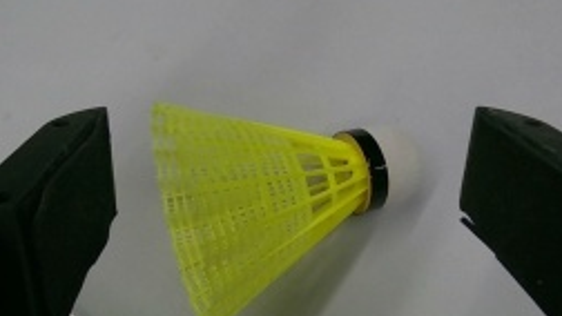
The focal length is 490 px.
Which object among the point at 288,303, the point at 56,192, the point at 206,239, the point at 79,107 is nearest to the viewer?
the point at 56,192

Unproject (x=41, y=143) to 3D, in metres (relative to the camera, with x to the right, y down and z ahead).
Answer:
(-0.043, -0.003, 0.084)

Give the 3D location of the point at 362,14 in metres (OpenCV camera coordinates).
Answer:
(0.033, -0.058, 0.195)

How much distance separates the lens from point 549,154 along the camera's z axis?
0.08 metres

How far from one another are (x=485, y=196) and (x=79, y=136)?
3.10 inches

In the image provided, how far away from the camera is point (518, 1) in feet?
0.64

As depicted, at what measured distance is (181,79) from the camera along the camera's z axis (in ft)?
0.61

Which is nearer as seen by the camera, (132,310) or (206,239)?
(206,239)

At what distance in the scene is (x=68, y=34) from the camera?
197mm

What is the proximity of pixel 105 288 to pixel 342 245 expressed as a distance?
80 millimetres

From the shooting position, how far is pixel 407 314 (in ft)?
0.51

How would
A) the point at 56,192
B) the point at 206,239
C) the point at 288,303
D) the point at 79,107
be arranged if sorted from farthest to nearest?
the point at 79,107 > the point at 288,303 > the point at 206,239 > the point at 56,192

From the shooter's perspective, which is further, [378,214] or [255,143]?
[378,214]

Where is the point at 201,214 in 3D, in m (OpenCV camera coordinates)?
(-0.019, 0.014, 0.117)

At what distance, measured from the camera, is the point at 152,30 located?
0.20 meters

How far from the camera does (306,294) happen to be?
0.16 metres

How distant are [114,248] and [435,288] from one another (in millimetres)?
107

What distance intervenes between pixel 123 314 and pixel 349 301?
0.07 metres

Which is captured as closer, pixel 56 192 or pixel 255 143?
pixel 56 192

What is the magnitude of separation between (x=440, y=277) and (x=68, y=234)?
119 millimetres

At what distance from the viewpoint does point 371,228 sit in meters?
0.17

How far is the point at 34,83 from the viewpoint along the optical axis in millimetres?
189

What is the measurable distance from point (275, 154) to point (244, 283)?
3.5 cm
